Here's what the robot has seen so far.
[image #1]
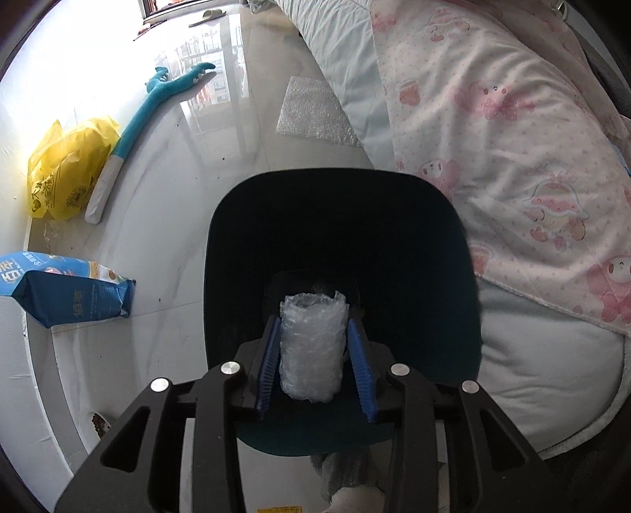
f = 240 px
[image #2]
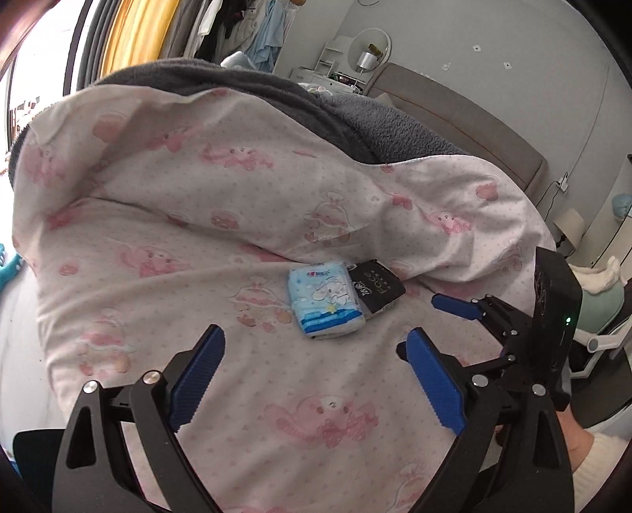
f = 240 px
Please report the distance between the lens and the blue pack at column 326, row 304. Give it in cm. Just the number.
20.4
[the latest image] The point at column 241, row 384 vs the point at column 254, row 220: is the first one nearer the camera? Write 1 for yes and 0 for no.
1
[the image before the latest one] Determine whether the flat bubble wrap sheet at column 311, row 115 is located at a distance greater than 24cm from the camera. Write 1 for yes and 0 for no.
1
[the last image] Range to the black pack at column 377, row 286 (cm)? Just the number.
24.6
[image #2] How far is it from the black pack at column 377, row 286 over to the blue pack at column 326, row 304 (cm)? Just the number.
7.1
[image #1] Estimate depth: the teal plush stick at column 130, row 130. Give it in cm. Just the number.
46.2
